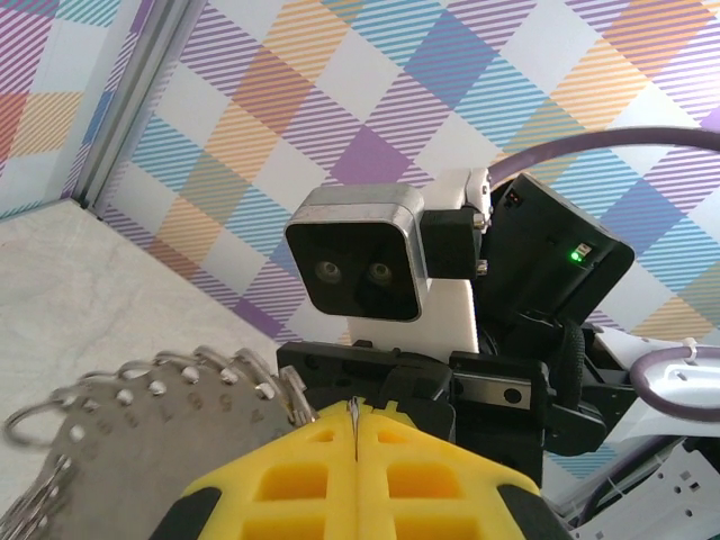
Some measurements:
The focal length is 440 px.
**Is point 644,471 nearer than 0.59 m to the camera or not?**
Nope

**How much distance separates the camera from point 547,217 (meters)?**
0.201 m, roughly.

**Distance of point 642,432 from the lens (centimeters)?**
I'd estimate 26.6 cm.

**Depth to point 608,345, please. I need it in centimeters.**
Maybe 27.6 cm.

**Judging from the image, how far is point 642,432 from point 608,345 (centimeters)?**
They're about 5.4 cm apart.

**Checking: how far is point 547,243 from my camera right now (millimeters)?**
That's 202 mm.

